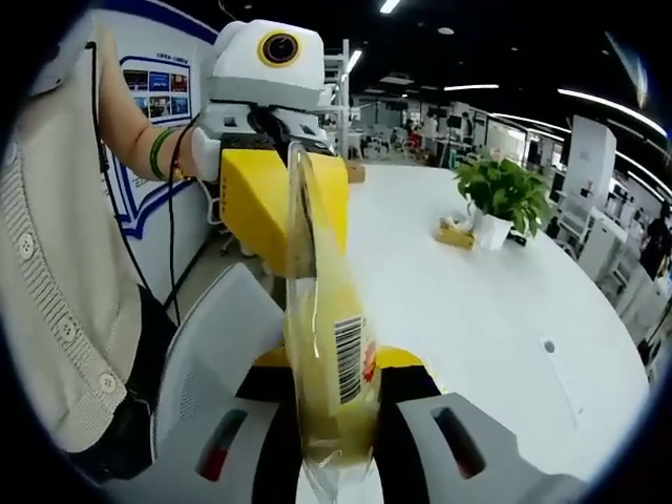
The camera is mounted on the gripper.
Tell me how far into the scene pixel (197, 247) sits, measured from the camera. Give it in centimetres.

190.2 centimetres

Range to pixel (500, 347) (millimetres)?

350 millimetres

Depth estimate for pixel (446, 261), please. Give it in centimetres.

61.0 centimetres

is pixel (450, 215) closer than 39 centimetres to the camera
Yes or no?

No

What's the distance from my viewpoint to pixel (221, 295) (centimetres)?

31.1 centimetres

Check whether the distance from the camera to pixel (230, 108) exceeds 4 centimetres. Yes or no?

Yes

